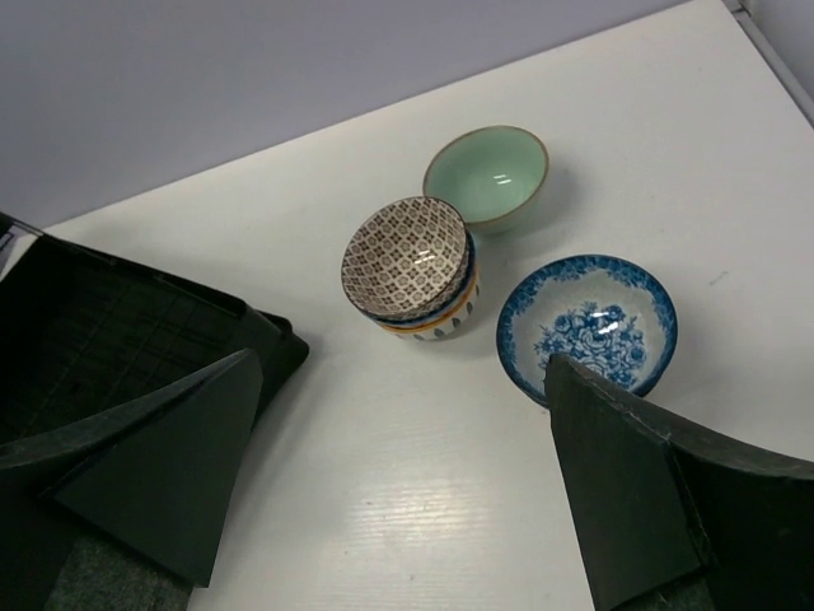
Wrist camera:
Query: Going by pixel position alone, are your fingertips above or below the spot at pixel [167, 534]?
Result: above
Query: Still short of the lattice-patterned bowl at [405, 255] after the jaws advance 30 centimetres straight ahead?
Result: no
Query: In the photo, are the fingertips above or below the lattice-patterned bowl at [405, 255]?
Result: below
